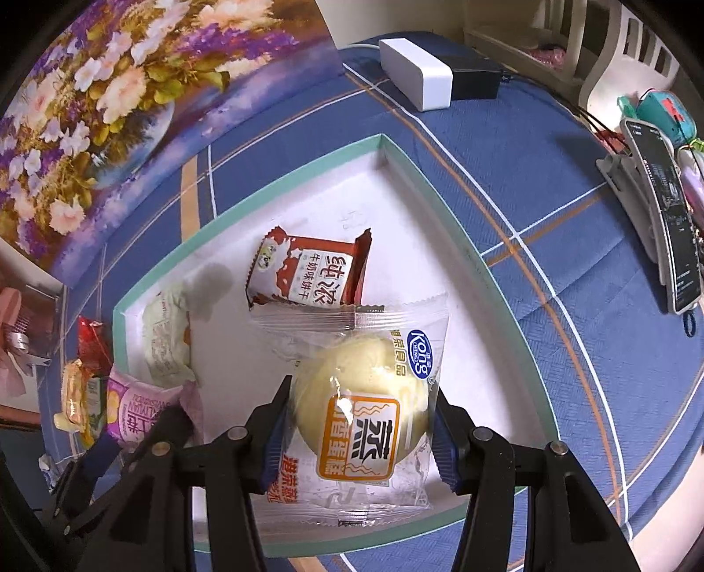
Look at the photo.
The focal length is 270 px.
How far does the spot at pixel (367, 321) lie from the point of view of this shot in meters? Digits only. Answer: 0.104
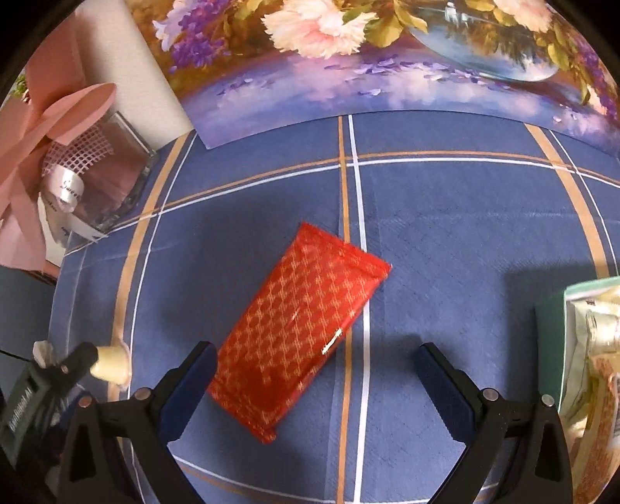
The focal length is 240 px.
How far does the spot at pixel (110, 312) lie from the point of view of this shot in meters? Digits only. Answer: 0.188
